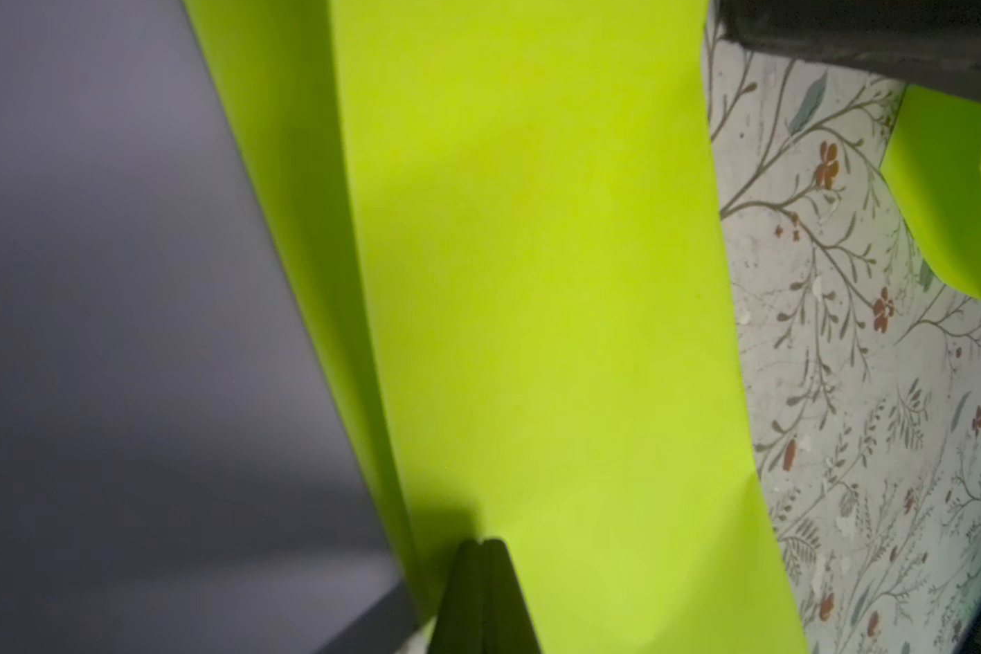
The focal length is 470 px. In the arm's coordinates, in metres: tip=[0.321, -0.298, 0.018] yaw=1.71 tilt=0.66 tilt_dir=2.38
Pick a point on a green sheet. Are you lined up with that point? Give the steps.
Green sheet: at (485, 145)
Spot straight below the gripper: (473, 556)
Gap right in the picture: about -0.004 m
Gap up in the picture: about 0.075 m
Picture right, in the arm's axes = (cos(yaw), sin(yaw)) = (cos(1.71), sin(1.71)) = (-0.139, 0.990)
Picture up, in the arm's axes = (-sin(yaw), cos(yaw)) = (-0.990, -0.139)
Move = gap right * picture right + gap up * picture up = -0.004 * (-0.139, 0.990) + 0.075 * (-0.990, -0.139) = (-0.074, -0.014) m
Target = tip + move = (0.321, -0.298) + (-0.074, -0.014) = (0.247, -0.312) m
Length of the move = sqrt((-0.074)^2 + (-0.014)^2) = 0.075 m
Lined up (within 0.02 m)? 0.075 >= 0.02, so no
